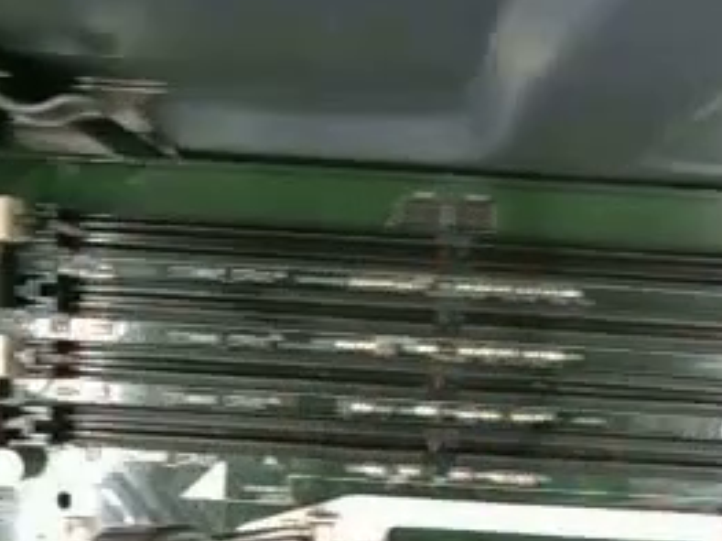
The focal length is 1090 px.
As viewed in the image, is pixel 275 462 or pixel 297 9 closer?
pixel 297 9

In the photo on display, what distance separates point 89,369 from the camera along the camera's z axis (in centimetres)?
17.3

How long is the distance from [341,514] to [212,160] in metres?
0.061

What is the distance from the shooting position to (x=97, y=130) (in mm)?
173

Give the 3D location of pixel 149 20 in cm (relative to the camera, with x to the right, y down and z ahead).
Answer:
(-2.4, -2.8, 12.8)

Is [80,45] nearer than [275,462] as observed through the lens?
Yes

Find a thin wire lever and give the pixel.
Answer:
[207, 539]

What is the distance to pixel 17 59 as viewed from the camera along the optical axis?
14.8 centimetres

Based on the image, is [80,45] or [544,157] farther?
[544,157]

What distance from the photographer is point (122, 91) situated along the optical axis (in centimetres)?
16.5

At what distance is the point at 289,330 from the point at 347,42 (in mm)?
57

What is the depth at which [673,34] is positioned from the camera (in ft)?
0.370

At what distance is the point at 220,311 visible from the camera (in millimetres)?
175

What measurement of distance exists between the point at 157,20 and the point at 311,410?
0.071 metres

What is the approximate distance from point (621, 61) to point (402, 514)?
0.083 meters

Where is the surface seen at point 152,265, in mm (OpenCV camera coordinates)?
(-33, -1, 175)

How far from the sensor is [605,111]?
5.71 inches

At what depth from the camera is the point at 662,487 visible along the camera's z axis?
174 mm
